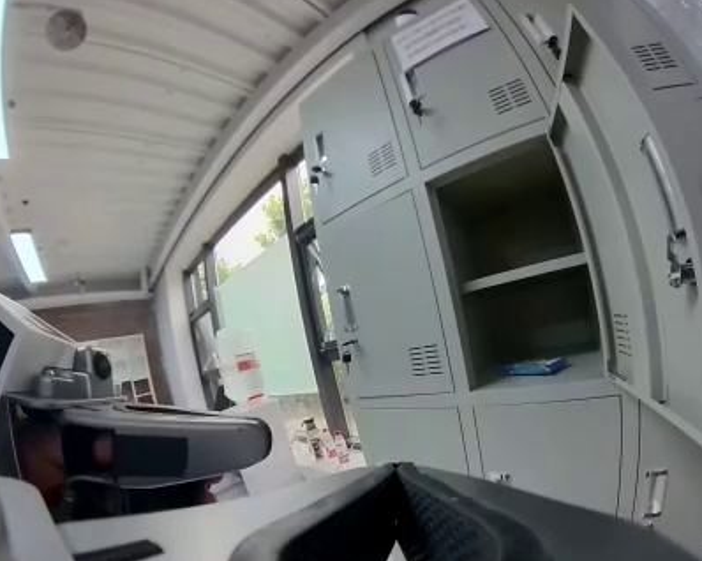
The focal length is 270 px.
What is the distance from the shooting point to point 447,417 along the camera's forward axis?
1.472ft

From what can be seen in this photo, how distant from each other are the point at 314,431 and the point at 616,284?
184.2 cm

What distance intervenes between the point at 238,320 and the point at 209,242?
1.121 meters

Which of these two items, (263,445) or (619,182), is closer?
(263,445)

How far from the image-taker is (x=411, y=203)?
52.8 centimetres

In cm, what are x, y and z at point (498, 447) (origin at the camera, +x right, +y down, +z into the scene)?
(26.3, 30.1, 37.5)

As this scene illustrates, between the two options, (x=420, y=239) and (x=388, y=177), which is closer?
(x=420, y=239)

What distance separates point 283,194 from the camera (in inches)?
75.42

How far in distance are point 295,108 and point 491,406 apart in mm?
1904

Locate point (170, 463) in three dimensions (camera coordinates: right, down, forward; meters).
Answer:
(-0.086, 0.077, 0.095)

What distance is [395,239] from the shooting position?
549 mm

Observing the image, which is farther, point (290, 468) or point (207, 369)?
point (207, 369)

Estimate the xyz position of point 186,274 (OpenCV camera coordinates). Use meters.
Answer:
(-2.235, -0.144, 3.486)

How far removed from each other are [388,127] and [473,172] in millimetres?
226

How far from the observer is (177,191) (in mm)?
2553

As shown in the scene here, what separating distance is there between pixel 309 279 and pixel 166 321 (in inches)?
106.12

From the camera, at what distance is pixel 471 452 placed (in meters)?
0.407

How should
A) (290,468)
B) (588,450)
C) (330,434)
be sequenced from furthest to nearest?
(330,434) > (290,468) > (588,450)

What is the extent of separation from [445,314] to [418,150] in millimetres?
337

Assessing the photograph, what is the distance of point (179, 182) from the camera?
2.445 meters

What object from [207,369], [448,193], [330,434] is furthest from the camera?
[207,369]

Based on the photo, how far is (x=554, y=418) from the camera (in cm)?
31.8

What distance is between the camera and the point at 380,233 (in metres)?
0.575
